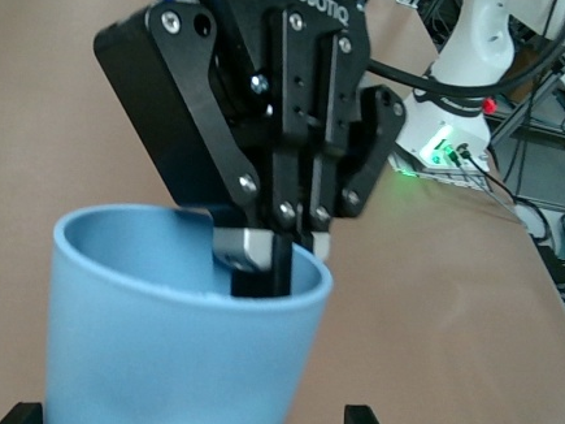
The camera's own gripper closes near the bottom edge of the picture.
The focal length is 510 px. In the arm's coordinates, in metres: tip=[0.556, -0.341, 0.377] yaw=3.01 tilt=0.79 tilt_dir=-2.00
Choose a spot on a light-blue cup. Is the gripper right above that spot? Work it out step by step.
Light-blue cup: pixel (174, 373)
Spot straight below the gripper: (197, 413)
Offset right in the image ≈ -0.015 m
Offset up in the image ≈ -0.003 m
Image right, in the arm's axes = (cos(yaw), sin(yaw)) = (cos(3.01), sin(3.01)) = (-0.991, 0.131)
Image up, in the arm's axes = (-sin(yaw), cos(yaw)) = (-0.131, -0.991)
Move = offset right × image right + offset up × image up = -0.015 × (-0.991, 0.131) + (-0.003) × (-0.131, -0.991) = (0.015, 0.001) m
Goal = tip + move = (0.556, -0.341) + (0.015, 0.001) = (0.571, -0.340) m
Length of the move = √(0.015² + 0.001²) = 0.015 m
Lined up (within 0.02 m)? 0.015 < 0.02, so yes
